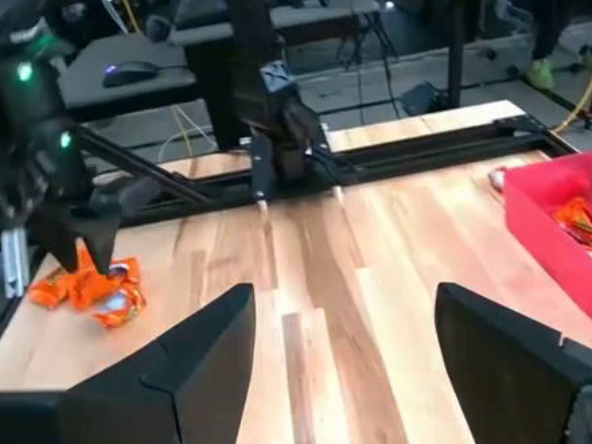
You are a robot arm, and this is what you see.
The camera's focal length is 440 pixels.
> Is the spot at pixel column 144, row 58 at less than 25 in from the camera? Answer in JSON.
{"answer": false}
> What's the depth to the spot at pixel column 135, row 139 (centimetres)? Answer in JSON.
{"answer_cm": 304.5}
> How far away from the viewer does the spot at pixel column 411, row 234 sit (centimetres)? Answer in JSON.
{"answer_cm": 52.3}
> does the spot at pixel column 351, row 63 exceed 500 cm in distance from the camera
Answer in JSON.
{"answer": false}
